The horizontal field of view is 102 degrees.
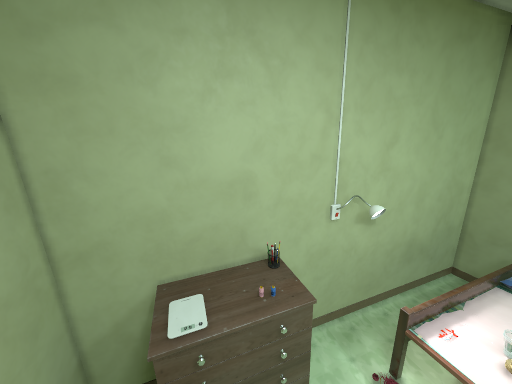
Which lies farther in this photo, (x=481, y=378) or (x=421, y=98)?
(x=421, y=98)

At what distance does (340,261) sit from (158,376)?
1.438 m

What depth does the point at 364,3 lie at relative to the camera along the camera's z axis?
4.190ft

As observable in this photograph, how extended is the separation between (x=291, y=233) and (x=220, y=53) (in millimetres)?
1189

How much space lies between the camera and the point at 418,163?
1797 mm

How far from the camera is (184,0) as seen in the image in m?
0.961

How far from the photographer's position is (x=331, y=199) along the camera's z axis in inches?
60.94

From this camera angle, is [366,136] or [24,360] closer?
[24,360]

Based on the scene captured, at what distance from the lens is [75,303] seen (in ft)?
3.600

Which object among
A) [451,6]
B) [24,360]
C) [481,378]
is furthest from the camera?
[451,6]

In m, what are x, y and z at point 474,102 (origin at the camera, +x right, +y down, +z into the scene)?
(1.990, -0.815, 1.871)

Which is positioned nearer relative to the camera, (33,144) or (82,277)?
(33,144)

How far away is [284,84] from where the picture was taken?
1.219 meters

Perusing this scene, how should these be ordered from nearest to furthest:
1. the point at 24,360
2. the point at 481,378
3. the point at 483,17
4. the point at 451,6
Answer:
the point at 24,360 < the point at 481,378 < the point at 451,6 < the point at 483,17

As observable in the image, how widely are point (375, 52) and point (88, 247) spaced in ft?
6.880

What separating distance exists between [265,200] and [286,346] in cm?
81.4

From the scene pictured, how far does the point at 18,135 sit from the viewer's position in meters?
0.870

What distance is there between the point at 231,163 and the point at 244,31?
693mm

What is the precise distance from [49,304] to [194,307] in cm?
68.1

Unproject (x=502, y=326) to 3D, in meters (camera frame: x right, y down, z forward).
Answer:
(1.555, 0.849, 1.296)

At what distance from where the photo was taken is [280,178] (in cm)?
135.5

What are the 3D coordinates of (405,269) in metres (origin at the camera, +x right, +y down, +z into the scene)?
(1.530, 0.793, 2.102)

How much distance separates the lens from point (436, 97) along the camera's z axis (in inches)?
66.40
